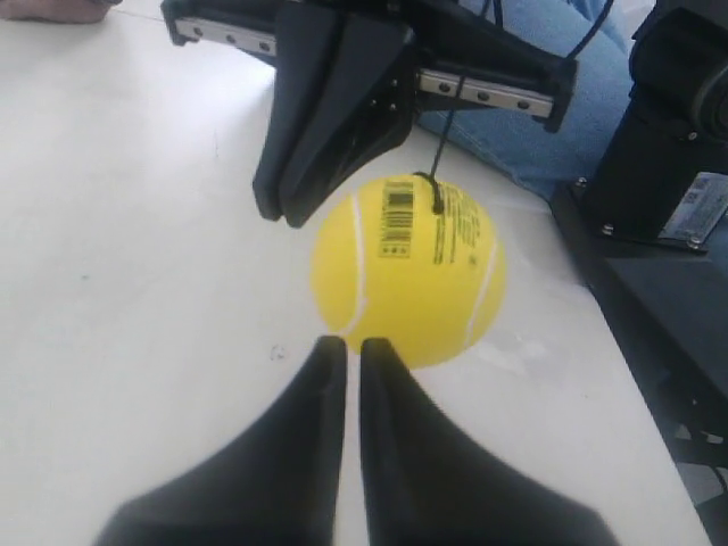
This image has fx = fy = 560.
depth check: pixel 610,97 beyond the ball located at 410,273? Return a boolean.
True

